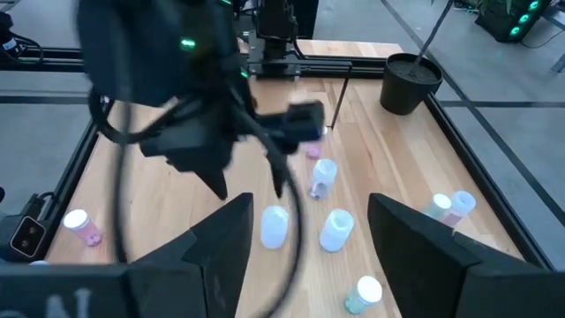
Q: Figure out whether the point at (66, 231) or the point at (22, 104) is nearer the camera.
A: the point at (66, 231)
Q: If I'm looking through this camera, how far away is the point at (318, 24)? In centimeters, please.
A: 276 centimeters
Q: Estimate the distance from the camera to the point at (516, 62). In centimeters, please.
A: 272 centimeters
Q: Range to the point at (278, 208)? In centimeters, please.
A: 34 centimeters
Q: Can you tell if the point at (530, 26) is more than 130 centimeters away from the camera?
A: yes
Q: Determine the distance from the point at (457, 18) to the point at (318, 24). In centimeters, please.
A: 183 centimeters
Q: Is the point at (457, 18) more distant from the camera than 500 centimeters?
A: no
